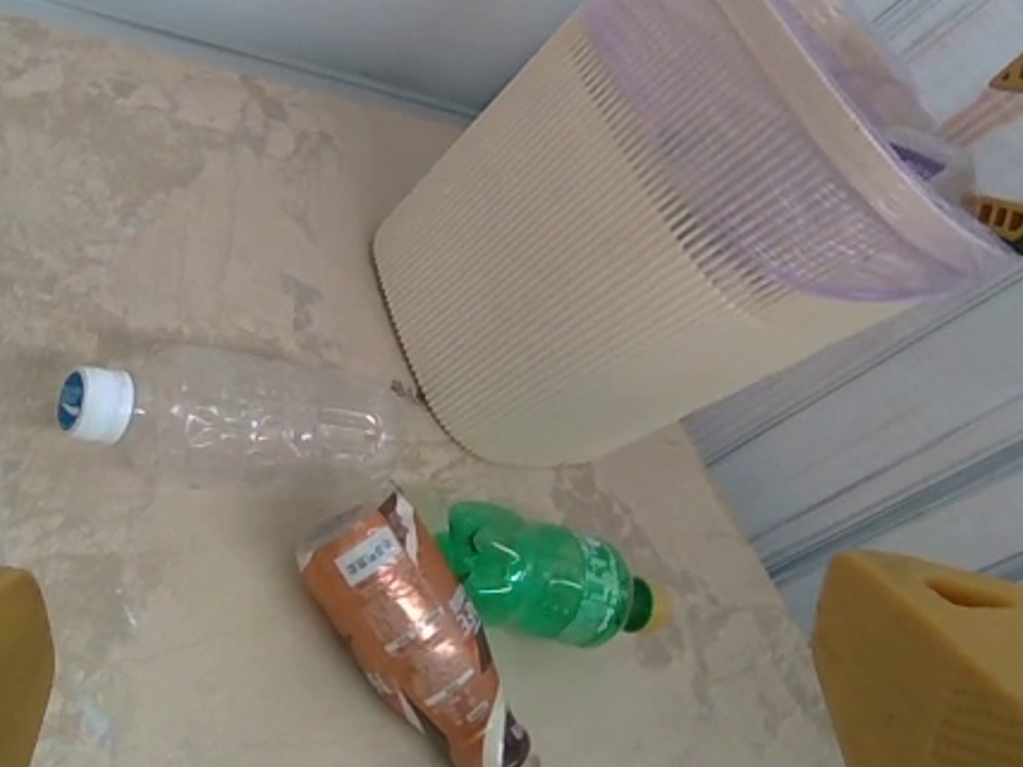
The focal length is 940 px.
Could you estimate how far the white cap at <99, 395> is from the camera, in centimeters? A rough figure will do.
around 38 centimeters
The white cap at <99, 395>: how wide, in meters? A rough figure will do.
around 0.03 meters
